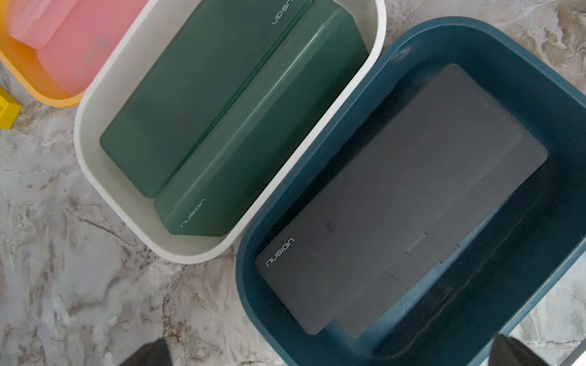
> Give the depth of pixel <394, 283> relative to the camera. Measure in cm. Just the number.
24.4
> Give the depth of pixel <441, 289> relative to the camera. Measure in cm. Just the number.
25.5
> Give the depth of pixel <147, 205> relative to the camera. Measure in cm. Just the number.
28.2
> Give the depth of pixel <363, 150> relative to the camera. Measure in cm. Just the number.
22.4
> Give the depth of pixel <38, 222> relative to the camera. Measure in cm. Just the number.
38.2
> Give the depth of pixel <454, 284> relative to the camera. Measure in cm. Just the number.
25.1
